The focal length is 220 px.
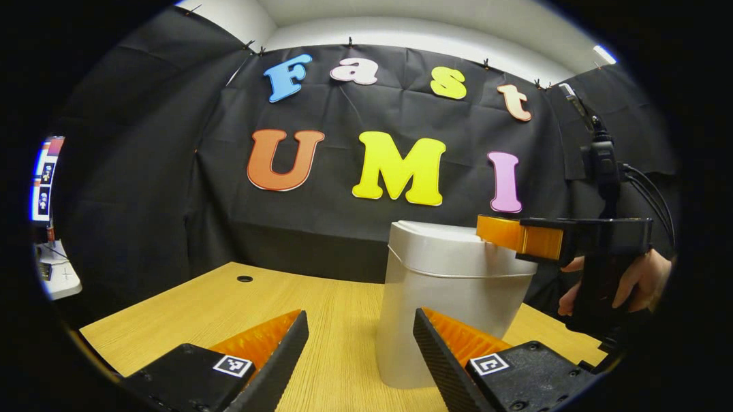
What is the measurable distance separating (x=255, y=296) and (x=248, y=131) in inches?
28.15

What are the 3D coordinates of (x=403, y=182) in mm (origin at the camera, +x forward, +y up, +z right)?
(771, 96, 133)

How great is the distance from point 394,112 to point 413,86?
0.20m

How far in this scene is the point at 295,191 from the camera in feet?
2.51

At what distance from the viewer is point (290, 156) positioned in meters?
0.78

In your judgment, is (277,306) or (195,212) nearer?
(277,306)

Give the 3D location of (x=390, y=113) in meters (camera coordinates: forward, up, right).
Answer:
(0.807, 0.427, 0.098)

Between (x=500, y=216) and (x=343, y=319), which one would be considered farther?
(x=500, y=216)

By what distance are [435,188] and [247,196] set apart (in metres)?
0.70

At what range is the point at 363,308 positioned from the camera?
1.607 feet

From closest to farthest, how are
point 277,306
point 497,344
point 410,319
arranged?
point 497,344 < point 410,319 < point 277,306

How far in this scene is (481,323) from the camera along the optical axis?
197 mm

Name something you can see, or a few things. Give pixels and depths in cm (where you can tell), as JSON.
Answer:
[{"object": "white ceiling", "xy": [367, 1]}, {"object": "light wooden desktop", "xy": [332, 383], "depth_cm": 19.9}]

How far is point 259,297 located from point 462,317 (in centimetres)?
46.6

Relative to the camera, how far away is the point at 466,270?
0.20 metres

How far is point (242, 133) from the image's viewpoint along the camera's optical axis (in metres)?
0.75

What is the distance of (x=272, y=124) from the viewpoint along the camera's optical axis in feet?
2.56

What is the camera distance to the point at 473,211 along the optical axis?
75.2cm
